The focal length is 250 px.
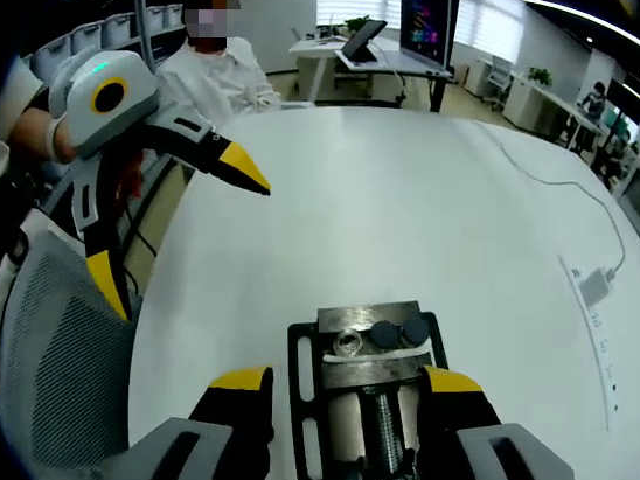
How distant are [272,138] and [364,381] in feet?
1.39

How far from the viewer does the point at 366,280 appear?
24.0cm

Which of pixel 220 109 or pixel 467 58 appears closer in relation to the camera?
pixel 220 109

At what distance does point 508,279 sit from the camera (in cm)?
23.0

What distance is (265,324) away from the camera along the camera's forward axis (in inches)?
8.47

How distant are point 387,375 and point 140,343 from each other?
24.7cm

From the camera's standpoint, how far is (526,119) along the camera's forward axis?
2.34 m

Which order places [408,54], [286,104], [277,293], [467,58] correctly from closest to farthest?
[277,293] → [408,54] → [286,104] → [467,58]

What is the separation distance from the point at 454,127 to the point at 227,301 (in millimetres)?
578

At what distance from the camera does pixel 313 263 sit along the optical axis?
25.6cm

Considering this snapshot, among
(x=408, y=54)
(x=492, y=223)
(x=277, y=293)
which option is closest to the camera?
(x=277, y=293)

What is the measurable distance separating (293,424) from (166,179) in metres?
2.00

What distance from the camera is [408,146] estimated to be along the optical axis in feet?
1.33

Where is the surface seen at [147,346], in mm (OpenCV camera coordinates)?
(-185, 107, 197)

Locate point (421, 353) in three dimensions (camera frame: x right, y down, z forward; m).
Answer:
(0.069, 0.079, 0.149)

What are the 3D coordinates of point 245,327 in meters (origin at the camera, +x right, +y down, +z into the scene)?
(-0.070, 0.080, 0.213)

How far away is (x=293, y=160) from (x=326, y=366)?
313 millimetres

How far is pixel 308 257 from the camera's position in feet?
0.85

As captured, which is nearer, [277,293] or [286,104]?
[277,293]

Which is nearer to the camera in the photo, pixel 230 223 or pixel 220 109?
pixel 230 223

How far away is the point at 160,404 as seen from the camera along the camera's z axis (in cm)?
16.0

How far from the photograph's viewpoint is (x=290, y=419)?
0.16 m

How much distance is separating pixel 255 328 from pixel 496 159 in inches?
20.80
